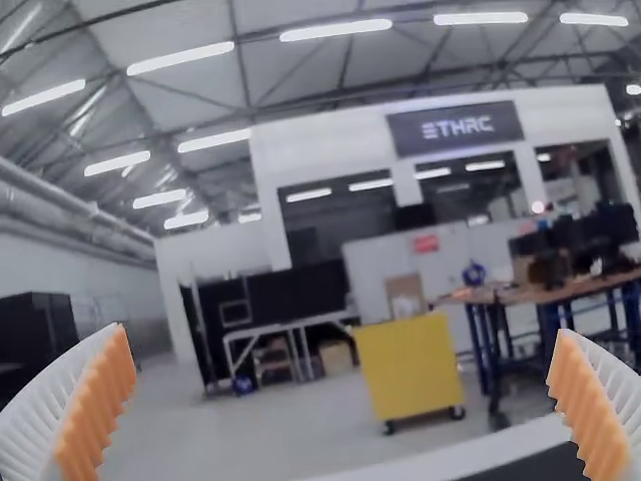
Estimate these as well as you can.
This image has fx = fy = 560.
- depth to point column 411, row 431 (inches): 137.5
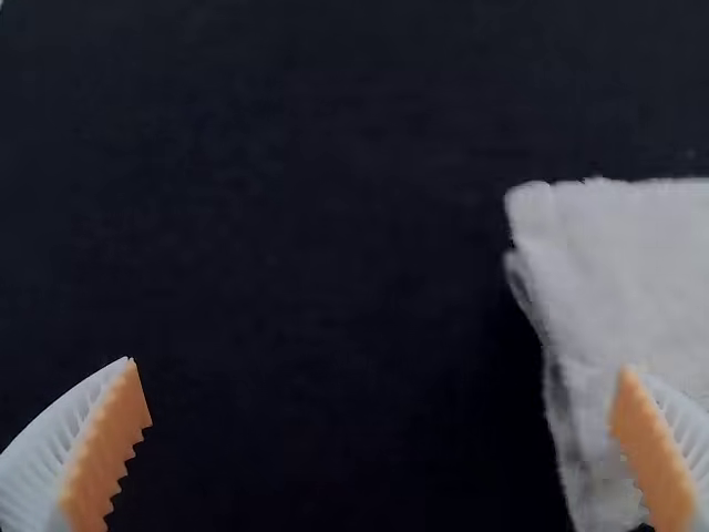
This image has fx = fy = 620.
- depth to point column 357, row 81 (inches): 8.3
